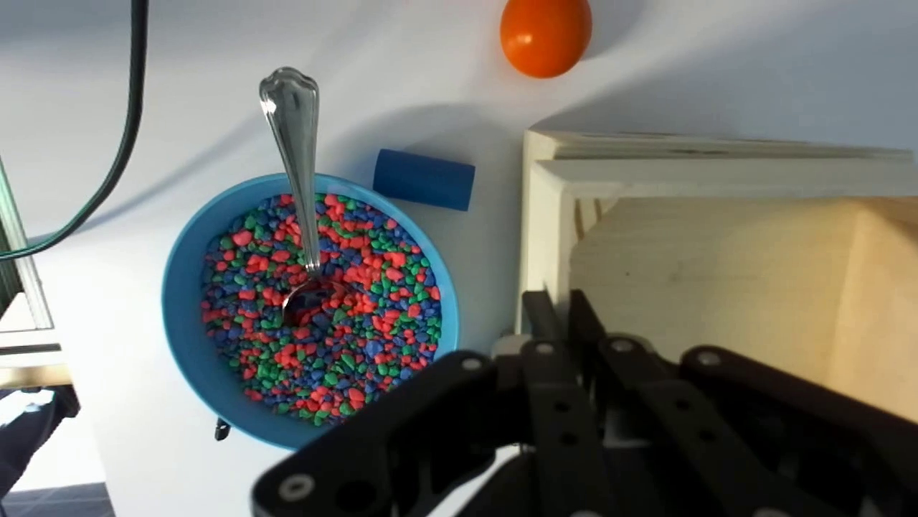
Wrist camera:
Seen from the camera, of the blue cylinder @ (424, 179) and the spoon @ (290, 118) the further one is the blue cylinder.
